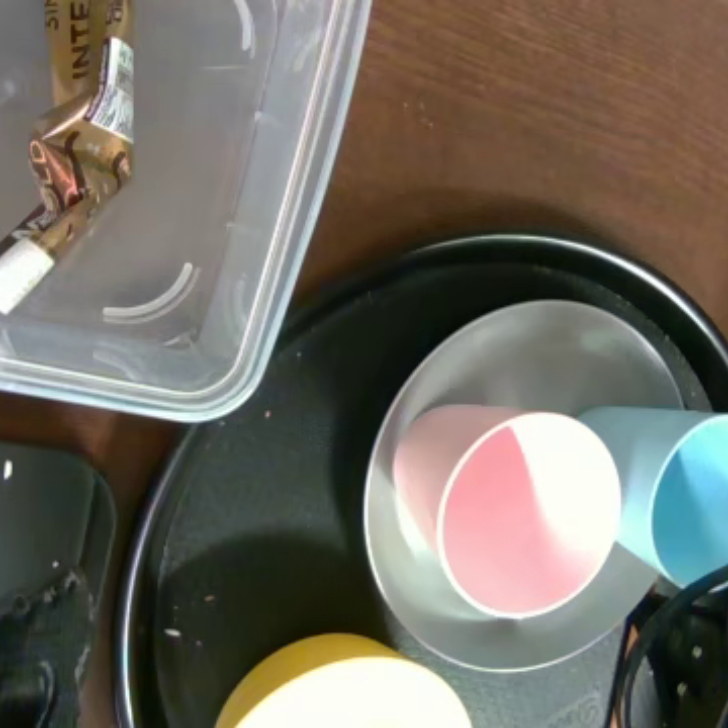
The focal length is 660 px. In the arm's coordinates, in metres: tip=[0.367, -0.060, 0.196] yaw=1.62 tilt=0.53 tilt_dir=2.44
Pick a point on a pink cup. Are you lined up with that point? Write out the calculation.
Pink cup: at (504, 472)
Where the gripper would land: (241, 406)
Offset right in the image ≈ 0.087 m
Offset up in the image ≈ -0.017 m
Image right, in the arm's axes = (cos(yaw), sin(yaw)) = (cos(1.62), sin(1.62)) = (-0.049, 0.999)
Image up, in the arm's axes = (-sin(yaw), cos(yaw)) = (-0.999, -0.049)
Move = offset right * image right + offset up * image up = 0.087 * (-0.049, 0.999) + (-0.017) * (-0.999, -0.049) = (0.013, 0.088) m
New position = tip + move = (0.367, -0.060) + (0.013, 0.088) = (0.380, 0.028) m
Length of the move = sqrt(0.013^2 + 0.088^2) = 0.089 m
Lined up (within 0.02 m)? 0.089 >= 0.02, so no
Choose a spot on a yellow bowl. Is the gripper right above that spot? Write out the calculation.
Yellow bowl: at (332, 680)
Where the gripper would land: (241, 406)
Offset right in the image ≈ 0.030 m
Offset up in the image ≈ -0.107 m
Image right, in the arm's axes = (cos(yaw), sin(yaw)) = (cos(1.62), sin(1.62)) = (-0.049, 0.999)
Image up, in the arm's axes = (-sin(yaw), cos(yaw)) = (-0.999, -0.049)
Move = offset right * image right + offset up * image up = 0.030 * (-0.049, 0.999) + (-0.107) * (-0.999, -0.049) = (0.105, 0.035) m
New position = tip + move = (0.367, -0.060) + (0.105, 0.035) = (0.472, -0.025) m
Length of the move = sqrt(0.105^2 + 0.035^2) = 0.111 m
Lined up (within 0.02 m)? 0.111 >= 0.02, so no
